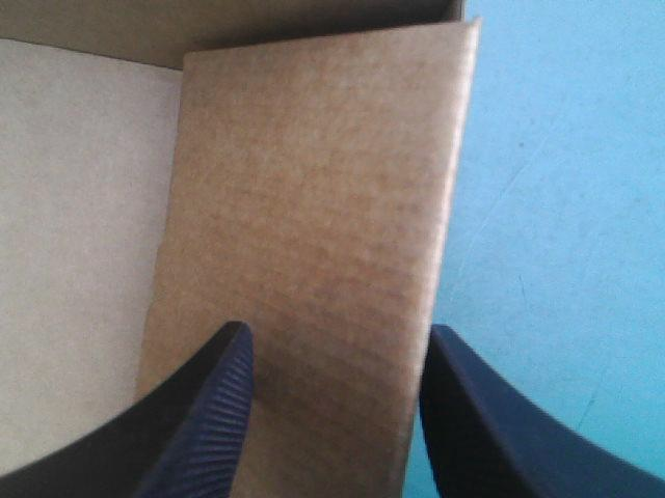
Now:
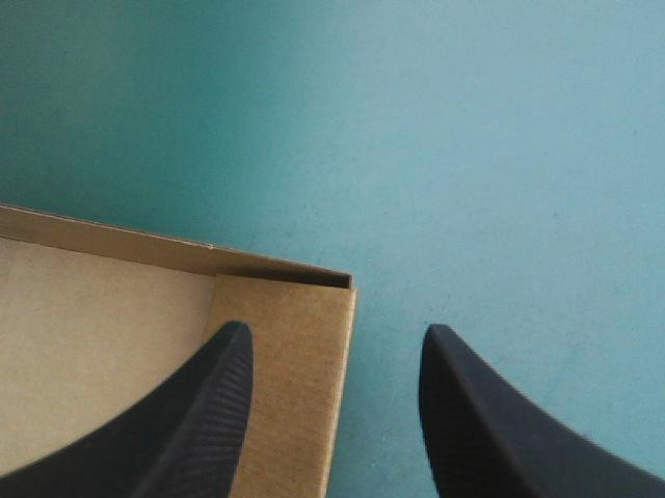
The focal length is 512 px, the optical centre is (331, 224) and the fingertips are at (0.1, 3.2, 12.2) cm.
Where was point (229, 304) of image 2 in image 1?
[206, 106]
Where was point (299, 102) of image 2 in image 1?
out of view
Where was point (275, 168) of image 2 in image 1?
out of view
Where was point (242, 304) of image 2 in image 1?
[228, 102]
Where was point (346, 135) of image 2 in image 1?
out of view
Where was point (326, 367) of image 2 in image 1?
[402, 219]
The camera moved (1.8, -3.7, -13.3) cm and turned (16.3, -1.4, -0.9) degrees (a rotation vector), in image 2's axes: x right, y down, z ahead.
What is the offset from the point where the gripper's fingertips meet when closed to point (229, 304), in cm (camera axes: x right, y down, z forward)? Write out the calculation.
Match in image 1: (206, 106)
Lens distortion: small
Corrected for the turn = (206, 106) rotated by (-16.3, 1.4, 0.9) degrees = (223, 252)
Disparity in y = 252 - 304 = -52 px
Pixels from centre = 252 - 224 = 28 px
Depth = (focal length × move down - pixels from centre × move ahead) / disparity = (512 × (-3.7) - 28 × (-13.3)) / (-52) = (-1894.4 - (-372.4)) / (-52) = -1522 / (-52) = 29.3 cm
Right of the camera = (x - centre x) × depth / focal length = (229 - 331) × 29.3 / 512 = -5.8 cm
Down from the camera = (y - centre y) × depth / focal length = (304 - 224) × 29.3 / 512 = 4.6 cm
Offset = (right, down, depth) - fingertips = (-5.8, 4.6, 29.3) - (0.1, 3.2, 12.2) = (-5.9, 1.4, 17.1) cm
Between the fingers? no
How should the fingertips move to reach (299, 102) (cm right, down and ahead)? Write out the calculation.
Match in image 1: out of view, so can't triangulate
Depth ≈ 35.7 cm
Right of the camera = (x - centre x) × depth / focal length = (299 - 331) × 35.7 / 512 = -2.2 cm
Down from the camera = (y - centre y) × depth / focal length = (102 - 224) × 35.7 / 512 = -8.5 cm
Offset = (right, down, depth) - fingertips = (-2.2, -8.5, 35.7) - (0.1, 3.2, 12.2) = (-2.3, -11.7, 23.5) cm
Between the fingers? no
